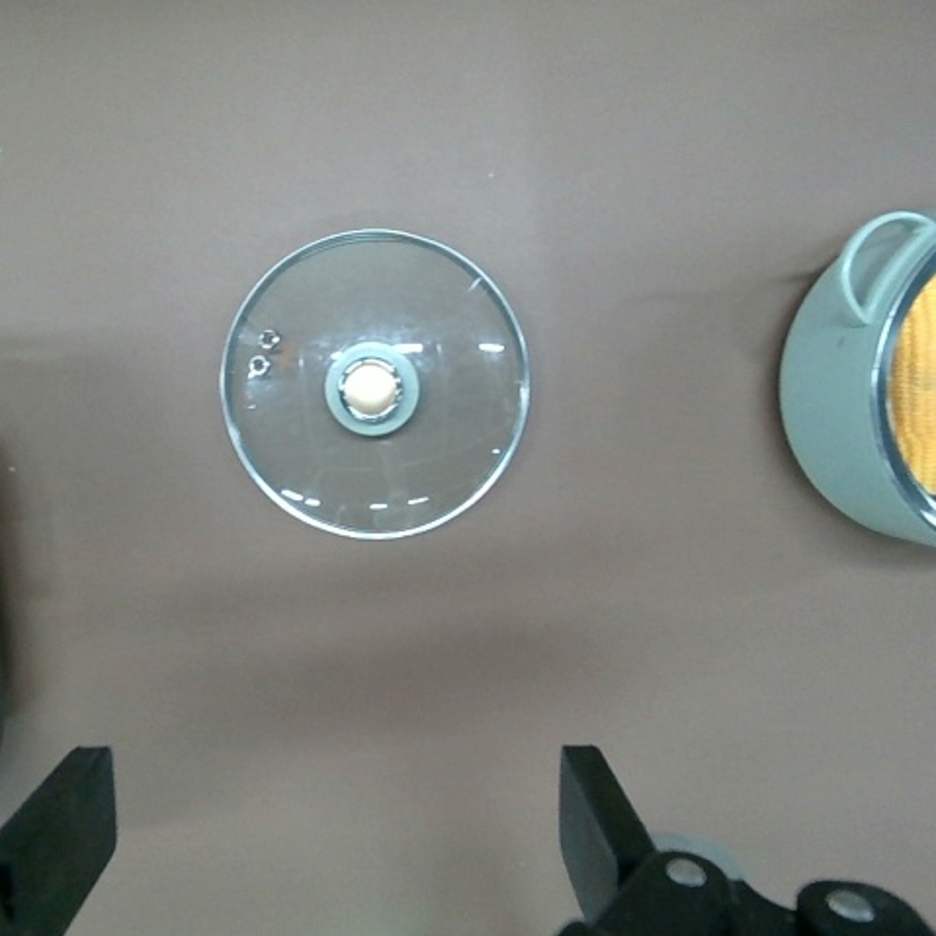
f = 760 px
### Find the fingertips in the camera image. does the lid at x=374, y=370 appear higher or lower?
higher

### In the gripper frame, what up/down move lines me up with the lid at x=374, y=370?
4.2 inches up

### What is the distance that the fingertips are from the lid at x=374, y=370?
16.3 inches

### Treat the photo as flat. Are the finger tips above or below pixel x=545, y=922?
above

